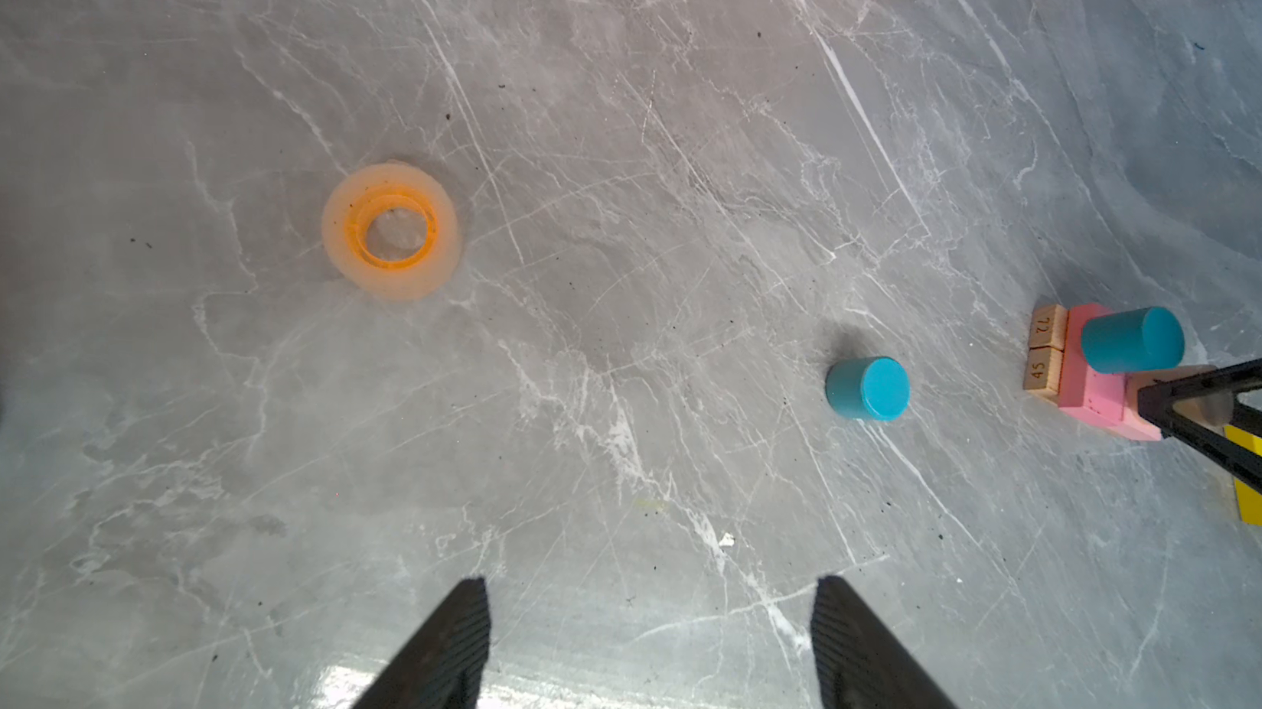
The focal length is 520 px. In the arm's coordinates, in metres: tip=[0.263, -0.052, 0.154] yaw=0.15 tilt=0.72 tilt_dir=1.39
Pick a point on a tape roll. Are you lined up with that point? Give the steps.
Tape roll: at (383, 187)
Spot straight below the gripper: (559, 504)
Error right in the image ≈ -0.078 m
Error up in the image ≈ 0.124 m
Image right, in the arm's axes = (cos(yaw), sin(yaw)) = (cos(0.15), sin(0.15)) = (0.989, 0.149)
Image up, in the arm's axes = (-sin(yaw), cos(yaw)) = (-0.149, 0.989)
Move = error right × image right + error up × image up = -0.078 × (0.989, 0.149) + 0.124 × (-0.149, 0.989) = (-0.096, 0.111) m
New position = tip + move = (0.263, -0.052) + (-0.096, 0.111) = (0.167, 0.059) m
Distance to move = √((-0.096)² + 0.111²) = 0.147 m
Lined up (within 0.02 m)? 0.147 ≥ 0.02, so no
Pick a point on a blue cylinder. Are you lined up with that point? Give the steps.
Blue cylinder: at (867, 385)
Spot straight below the gripper: (559, 504)
Error right in the image ≈ 0.141 m
Error up in the image ≈ 0.049 m
Image right, in the arm's axes = (cos(yaw), sin(yaw)) = (cos(0.15), sin(0.15)) = (0.989, 0.149)
Image up, in the arm's axes = (-sin(yaw), cos(yaw)) = (-0.149, 0.989)
Move = error right × image right + error up × image up = 0.141 × (0.989, 0.149) + 0.049 × (-0.149, 0.989) = (0.132, 0.069) m
New position = tip + move = (0.263, -0.052) + (0.132, 0.069) = (0.395, 0.017) m
Distance to move = √(0.132² + 0.069²) = 0.149 m
Lined up (within 0.02 m)? 0.149 ≥ 0.02, so no
